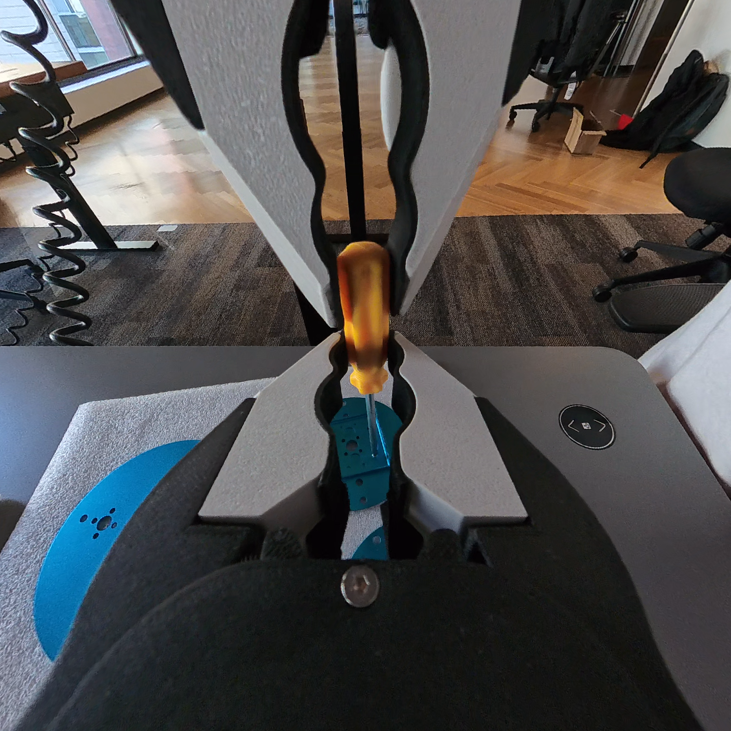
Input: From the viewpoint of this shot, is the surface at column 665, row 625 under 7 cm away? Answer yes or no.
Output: No
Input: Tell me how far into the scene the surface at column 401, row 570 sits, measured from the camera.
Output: About 5.2 cm
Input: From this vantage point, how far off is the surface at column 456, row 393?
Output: About 9.6 cm
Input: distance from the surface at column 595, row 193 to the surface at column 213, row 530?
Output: About 266.2 cm
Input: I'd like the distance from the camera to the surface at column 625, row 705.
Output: About 3.9 cm
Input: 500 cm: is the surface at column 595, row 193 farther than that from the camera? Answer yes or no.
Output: No
